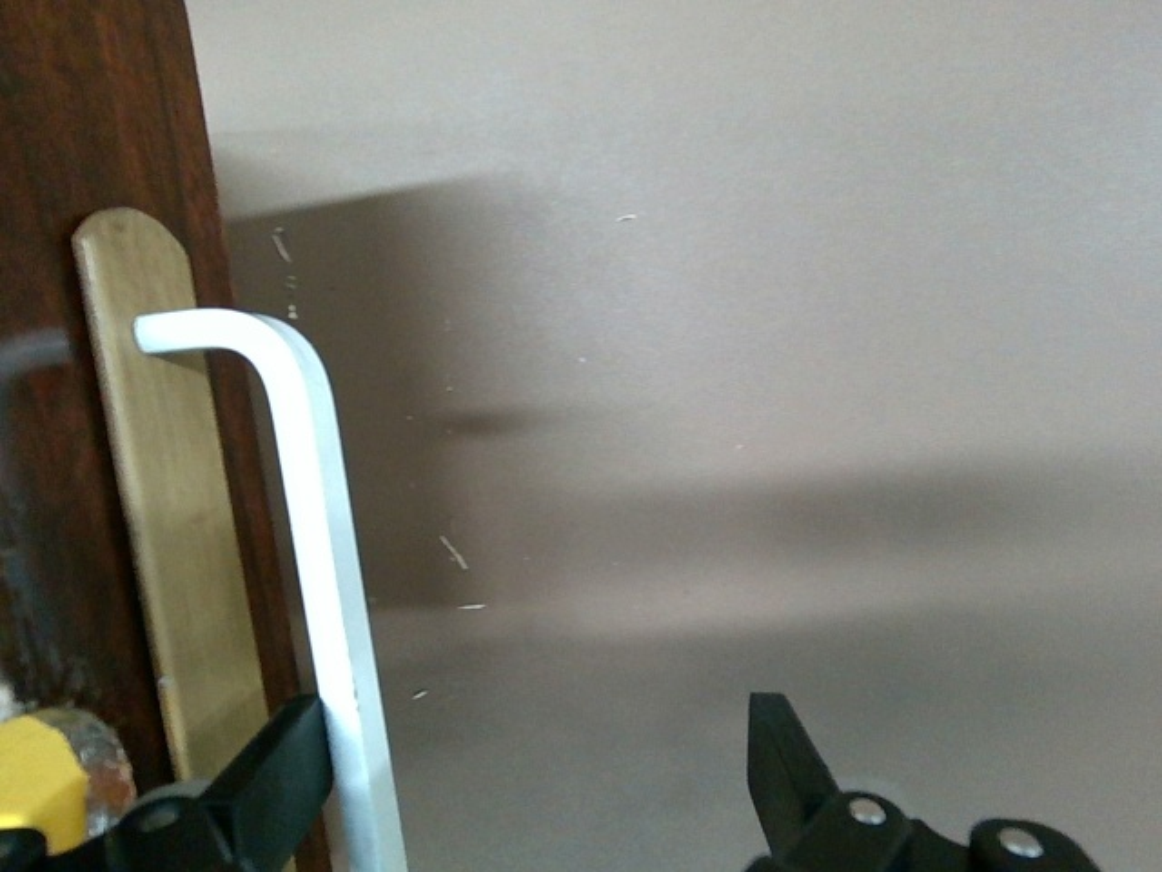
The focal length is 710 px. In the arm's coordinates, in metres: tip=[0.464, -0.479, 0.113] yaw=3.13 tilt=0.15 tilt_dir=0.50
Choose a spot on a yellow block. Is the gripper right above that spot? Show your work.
Yellow block: at (37, 802)
Where the gripper would land: (599, 552)
Gap right in the image ≈ -0.077 m
Gap up in the image ≈ 0.010 m (as if seen from straight overhead; perspective puts the point's pixel below the landing spot)
Image right, in the arm's axes = (cos(yaw), sin(yaw)) = (cos(3.13), sin(3.13)) = (-1.000, 0.012)
Image up, in the arm's axes = (-sin(yaw), cos(yaw)) = (-0.012, -1.000)
Move = gap right × image right + gap up × image up = -0.077 × (-1.000, 0.012) + 0.010 × (-0.012, -1.000) = (0.077, -0.011) m
Target = tip + move = (0.464, -0.479) + (0.077, -0.011) = (0.541, -0.490) m
Distance to move = √(0.077² + (-0.011)²) = 0.078 m
Lined up (within 0.02 m)? 0.078 ≥ 0.02, so no
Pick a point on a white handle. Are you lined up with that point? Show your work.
White handle: at (331, 545)
Where the gripper would land: (599, 552)
Gap right in the image ≈ -0.038 m
Gap up in the image ≈ 0.047 m
Image right, in the arm's axes = (cos(yaw), sin(yaw)) = (cos(3.13), sin(3.13)) = (-1.000, 0.012)
Image up, in the arm's axes = (-sin(yaw), cos(yaw)) = (-0.012, -1.000)
Move = gap right × image right + gap up × image up = -0.038 × (-1.000, 0.012) + 0.047 × (-0.012, -1.000) = (0.037, -0.047) m
Target = tip + move = (0.464, -0.479) + (0.037, -0.047) = (0.501, -0.526) m
Distance to move = √(0.037² + (-0.047)²) = 0.060 m
Lined up (within 0.02 m)? 0.060 ≥ 0.02, so no
